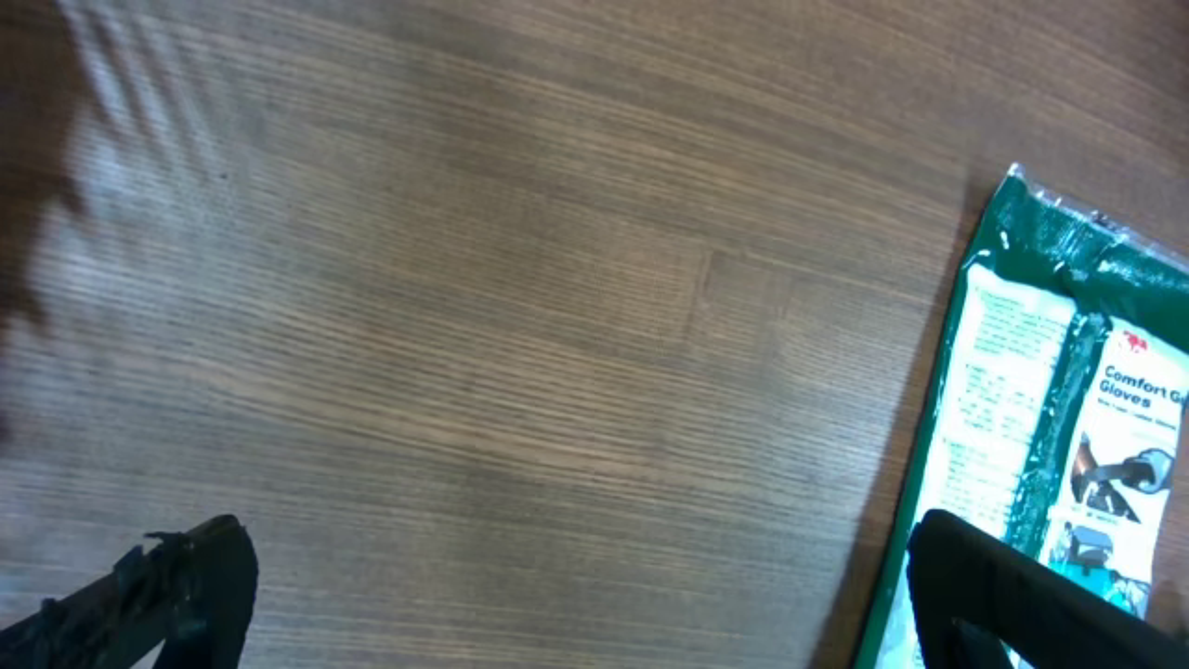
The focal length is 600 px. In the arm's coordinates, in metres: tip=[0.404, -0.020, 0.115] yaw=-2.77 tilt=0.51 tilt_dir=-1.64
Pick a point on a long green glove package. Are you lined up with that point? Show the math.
Long green glove package: pixel (1059, 389)
Going straight down, the gripper lands at: (509, 427)
Error right in the picture ≈ 0.240 m
Error up in the picture ≈ 0.013 m
Picture right, in the arm's axes = (cos(yaw), sin(yaw)) = (cos(-2.77), sin(-2.77)) = (-0.932, -0.363)
Picture up, in the arm's axes = (-sin(yaw), cos(yaw)) = (0.363, -0.932)
Move = error right × picture right + error up × picture up = 0.240 × (-0.932, -0.363) + 0.013 × (0.363, -0.932) = (-0.219, -0.099) m
Goal = tip + move = (0.404, -0.020) + (-0.219, -0.099) = (0.185, -0.119) m
Length of the move = √((-0.219)² + (-0.099)²) = 0.240 m
Lined up (within 0.02 m)? 0.240 ≥ 0.02, so no
